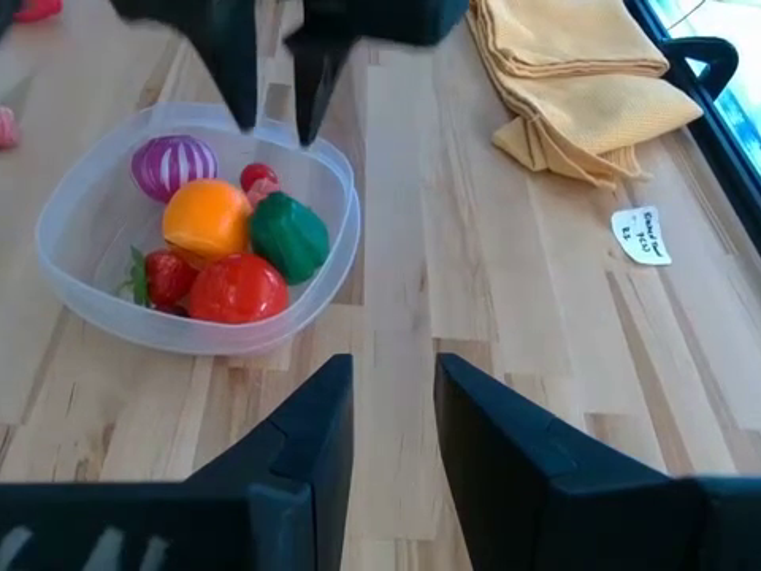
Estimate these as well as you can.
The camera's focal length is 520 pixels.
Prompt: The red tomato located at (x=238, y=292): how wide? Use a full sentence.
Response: The true width of the red tomato located at (x=238, y=292) is 51 mm.

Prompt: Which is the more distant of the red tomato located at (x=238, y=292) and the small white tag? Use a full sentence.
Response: Out of the red tomato located at (x=238, y=292) and the small white tag, the one further from the camera is the small white tag.

